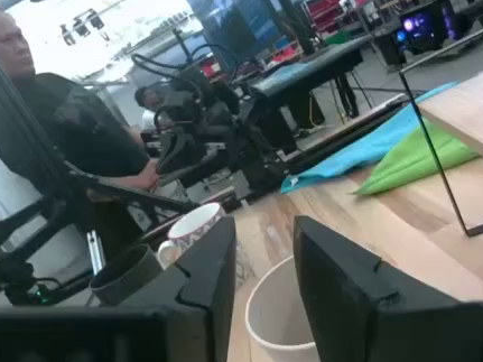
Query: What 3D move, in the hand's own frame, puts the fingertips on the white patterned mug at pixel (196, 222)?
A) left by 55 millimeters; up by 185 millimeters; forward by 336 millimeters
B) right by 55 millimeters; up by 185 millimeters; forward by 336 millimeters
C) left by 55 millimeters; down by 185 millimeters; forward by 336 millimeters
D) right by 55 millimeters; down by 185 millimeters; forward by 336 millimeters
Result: C)
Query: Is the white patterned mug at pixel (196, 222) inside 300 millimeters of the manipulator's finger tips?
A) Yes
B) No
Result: B)
